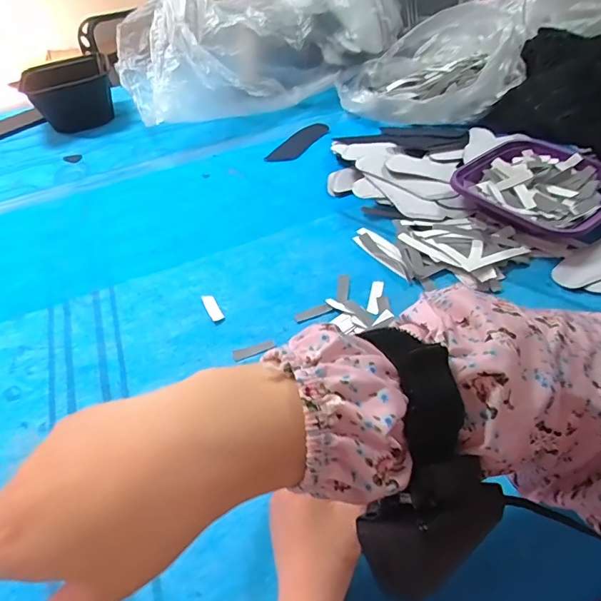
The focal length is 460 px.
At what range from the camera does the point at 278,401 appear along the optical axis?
17.1 centimetres

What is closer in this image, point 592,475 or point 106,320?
point 592,475

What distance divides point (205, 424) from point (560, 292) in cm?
42.6

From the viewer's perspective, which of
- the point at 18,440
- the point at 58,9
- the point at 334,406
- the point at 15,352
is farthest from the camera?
the point at 58,9

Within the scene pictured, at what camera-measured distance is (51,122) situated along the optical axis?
2.800 ft

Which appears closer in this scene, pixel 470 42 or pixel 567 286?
pixel 567 286

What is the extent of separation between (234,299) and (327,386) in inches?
14.93

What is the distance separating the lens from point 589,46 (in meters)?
0.537

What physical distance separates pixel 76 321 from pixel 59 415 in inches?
4.89

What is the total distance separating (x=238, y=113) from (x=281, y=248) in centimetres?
33.0

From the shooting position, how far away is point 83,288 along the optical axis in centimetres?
57.6

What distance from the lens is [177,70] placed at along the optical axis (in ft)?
2.320

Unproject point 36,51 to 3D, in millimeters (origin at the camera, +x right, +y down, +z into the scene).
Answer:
(-1324, -1249, 2318)

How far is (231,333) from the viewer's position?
1.666 feet

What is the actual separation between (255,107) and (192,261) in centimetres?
36.2

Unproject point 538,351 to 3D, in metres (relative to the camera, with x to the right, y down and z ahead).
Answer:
(0.103, 0.022, 0.200)

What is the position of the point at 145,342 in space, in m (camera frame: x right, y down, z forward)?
(-0.171, 0.046, 0.510)

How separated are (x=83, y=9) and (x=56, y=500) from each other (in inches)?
106.80

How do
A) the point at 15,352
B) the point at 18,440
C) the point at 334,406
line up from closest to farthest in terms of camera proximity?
the point at 334,406 → the point at 18,440 → the point at 15,352

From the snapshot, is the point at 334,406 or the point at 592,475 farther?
the point at 592,475

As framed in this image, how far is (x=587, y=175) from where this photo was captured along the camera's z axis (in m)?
0.485

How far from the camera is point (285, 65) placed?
0.783 m

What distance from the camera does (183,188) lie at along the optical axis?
2.283ft
